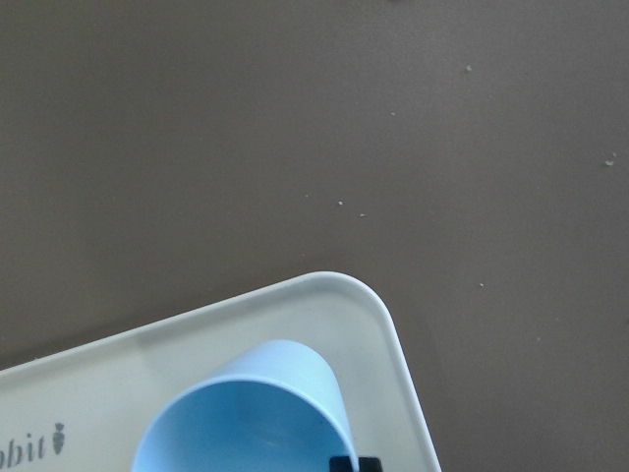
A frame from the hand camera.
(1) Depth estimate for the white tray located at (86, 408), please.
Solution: 250 mm
